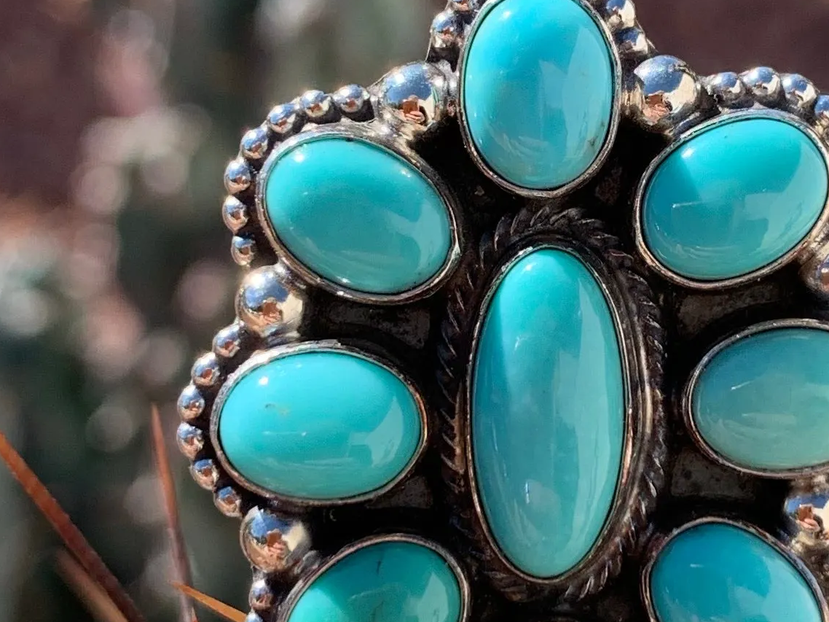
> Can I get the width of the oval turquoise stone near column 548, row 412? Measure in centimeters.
0.8 cm
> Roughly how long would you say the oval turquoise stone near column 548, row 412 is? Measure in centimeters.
1.7 cm
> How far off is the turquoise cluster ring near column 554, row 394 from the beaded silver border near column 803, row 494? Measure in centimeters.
1.7 cm
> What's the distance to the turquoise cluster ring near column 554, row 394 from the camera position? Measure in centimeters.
17.6 cm
